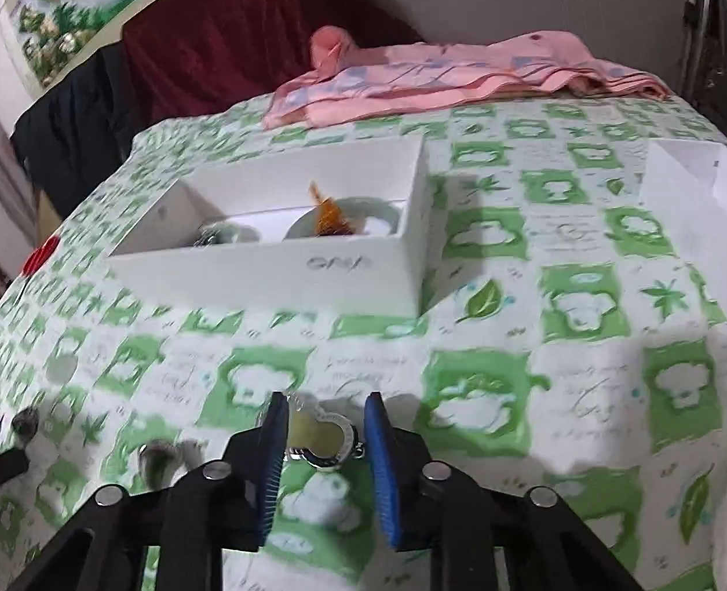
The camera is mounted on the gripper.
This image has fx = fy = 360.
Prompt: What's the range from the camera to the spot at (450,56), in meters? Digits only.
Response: 0.498

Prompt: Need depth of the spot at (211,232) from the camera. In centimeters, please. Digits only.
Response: 24.2

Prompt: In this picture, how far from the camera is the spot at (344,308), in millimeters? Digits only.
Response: 162

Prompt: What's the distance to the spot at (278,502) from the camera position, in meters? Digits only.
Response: 0.109

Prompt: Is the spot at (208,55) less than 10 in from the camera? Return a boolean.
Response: false

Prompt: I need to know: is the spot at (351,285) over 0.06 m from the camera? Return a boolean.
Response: true

